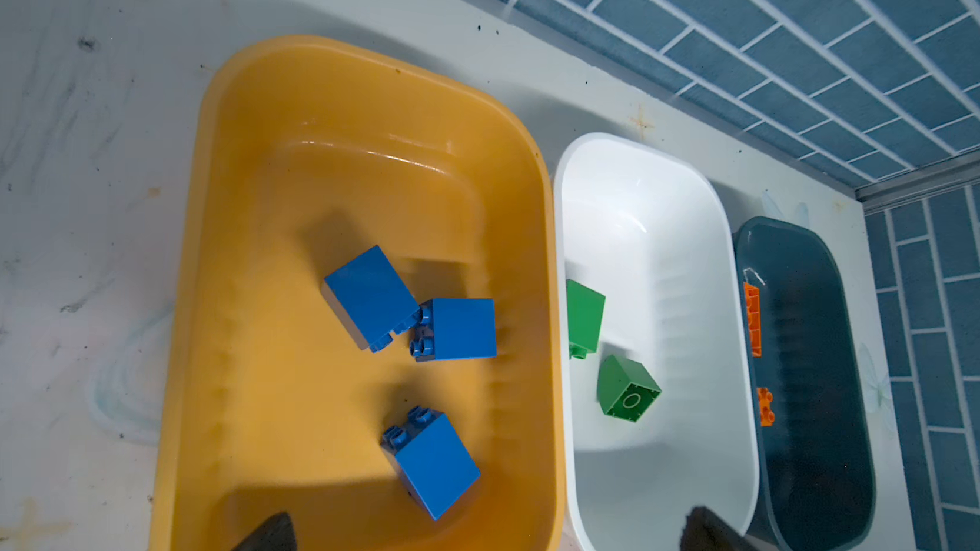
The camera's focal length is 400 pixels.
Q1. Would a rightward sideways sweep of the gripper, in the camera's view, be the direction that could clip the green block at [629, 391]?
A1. yes

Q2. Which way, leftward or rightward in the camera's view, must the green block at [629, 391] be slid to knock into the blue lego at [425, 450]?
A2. leftward

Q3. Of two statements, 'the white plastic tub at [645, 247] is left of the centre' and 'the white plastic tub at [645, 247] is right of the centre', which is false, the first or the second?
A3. the first

